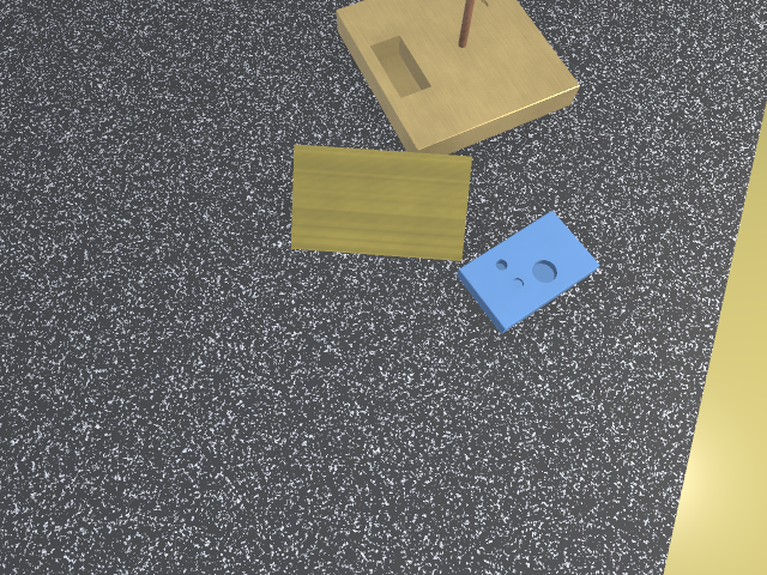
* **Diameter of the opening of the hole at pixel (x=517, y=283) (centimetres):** 0.9 centimeters
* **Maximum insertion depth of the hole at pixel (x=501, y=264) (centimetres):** 0.8 centimeters
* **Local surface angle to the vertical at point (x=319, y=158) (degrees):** 57 degrees
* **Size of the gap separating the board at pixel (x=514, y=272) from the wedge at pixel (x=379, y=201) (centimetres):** 0.8 centimeters
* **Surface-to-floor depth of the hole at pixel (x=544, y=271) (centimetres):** 0.7 centimeters
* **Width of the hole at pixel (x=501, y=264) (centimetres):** 0.9 centimeters
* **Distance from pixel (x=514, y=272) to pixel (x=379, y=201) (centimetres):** 12.4 centimeters
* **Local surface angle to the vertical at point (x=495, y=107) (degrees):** 90 degrees
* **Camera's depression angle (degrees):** 69 degrees
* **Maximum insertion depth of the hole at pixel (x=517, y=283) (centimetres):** 0.3 centimeters
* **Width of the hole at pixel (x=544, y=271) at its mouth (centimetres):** 2.0 centimeters
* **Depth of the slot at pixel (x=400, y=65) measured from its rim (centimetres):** 2.2 centimeters
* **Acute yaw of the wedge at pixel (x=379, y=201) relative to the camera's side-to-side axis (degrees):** 4 degrees
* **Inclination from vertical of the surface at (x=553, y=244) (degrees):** 90 degrees
